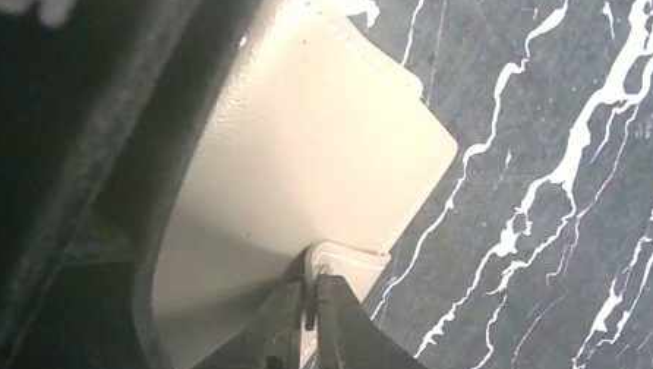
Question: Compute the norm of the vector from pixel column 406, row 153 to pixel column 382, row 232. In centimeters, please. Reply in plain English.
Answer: Going straight from pixel column 406, row 153 to pixel column 382, row 232 covers 2.2 cm.

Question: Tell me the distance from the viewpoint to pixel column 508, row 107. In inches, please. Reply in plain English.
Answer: The distance between the lens and pixel column 508, row 107 is 7.2 in.

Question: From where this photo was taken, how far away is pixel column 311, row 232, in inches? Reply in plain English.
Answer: The z-distance from the camera to pixel column 311, row 232 is 5.9 in.

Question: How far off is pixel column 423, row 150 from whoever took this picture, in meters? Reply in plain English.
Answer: The range from the camera to pixel column 423, row 150 is 0.161 m.

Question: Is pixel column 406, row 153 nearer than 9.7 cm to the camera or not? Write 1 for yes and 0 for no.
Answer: 0

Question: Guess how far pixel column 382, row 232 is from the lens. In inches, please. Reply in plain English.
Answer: Pixel column 382, row 232 is at a depth of 6.5 in.

